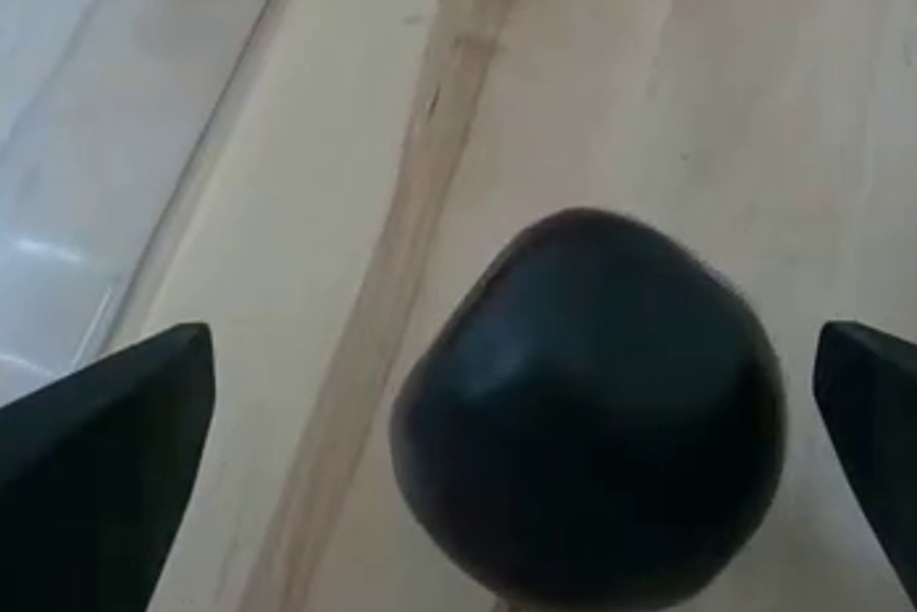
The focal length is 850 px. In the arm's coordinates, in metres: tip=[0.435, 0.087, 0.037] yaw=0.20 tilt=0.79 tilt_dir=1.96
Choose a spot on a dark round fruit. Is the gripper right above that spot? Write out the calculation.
Dark round fruit: at (589, 418)
Spot straight below the gripper: (521, 353)
Error right in the picture ≈ 0.008 m
Error up in the picture ≈ -0.009 m
Picture right, in the arm's axes = (cos(yaw), sin(yaw)) = (cos(0.20), sin(0.20)) = (0.980, 0.199)
Picture up, in the arm's axes = (-sin(yaw), cos(yaw)) = (-0.199, 0.980)
Move = error right × picture right + error up × picture up = 0.008 × (0.980, 0.199) + (-0.009) × (-0.199, 0.980) = (0.010, -0.007) m
New position = tip + move = (0.435, 0.087) + (0.010, -0.007) = (0.445, 0.080) m
Distance to move = √(0.010² + (-0.007)²) = 0.012 m
Lined up (within 0.02 m)? 0.012 < 0.02, so yes
